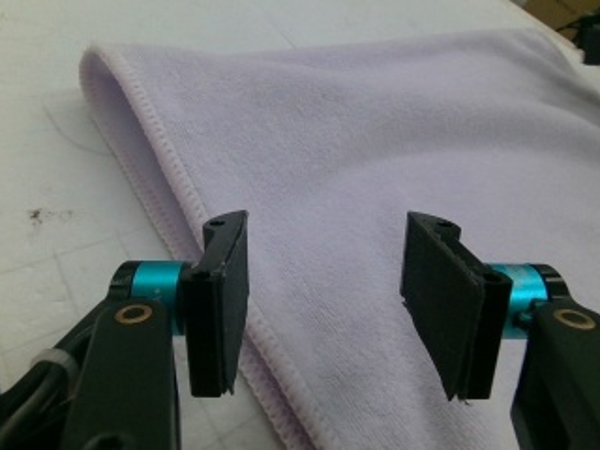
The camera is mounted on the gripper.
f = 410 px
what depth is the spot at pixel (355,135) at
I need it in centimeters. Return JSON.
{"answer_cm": 19}
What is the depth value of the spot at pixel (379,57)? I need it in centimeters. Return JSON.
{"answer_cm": 26}
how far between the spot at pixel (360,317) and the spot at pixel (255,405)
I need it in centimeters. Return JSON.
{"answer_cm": 4}
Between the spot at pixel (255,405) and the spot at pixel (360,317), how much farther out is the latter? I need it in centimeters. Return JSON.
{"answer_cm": 2}
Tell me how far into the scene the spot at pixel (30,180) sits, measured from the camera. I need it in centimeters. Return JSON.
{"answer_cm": 13}
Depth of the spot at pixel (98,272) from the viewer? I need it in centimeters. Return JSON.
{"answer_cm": 12}
